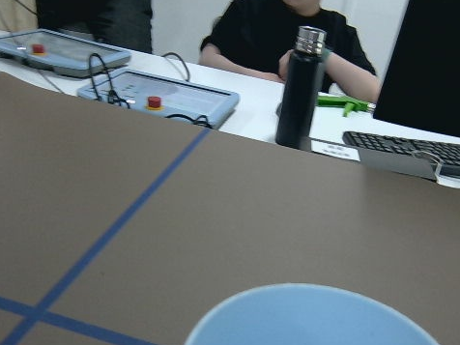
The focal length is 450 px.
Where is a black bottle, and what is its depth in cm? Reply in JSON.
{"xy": [305, 66], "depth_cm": 80.8}
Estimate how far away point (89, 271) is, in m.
0.364
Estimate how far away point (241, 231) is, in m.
0.448
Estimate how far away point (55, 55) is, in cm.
104.6
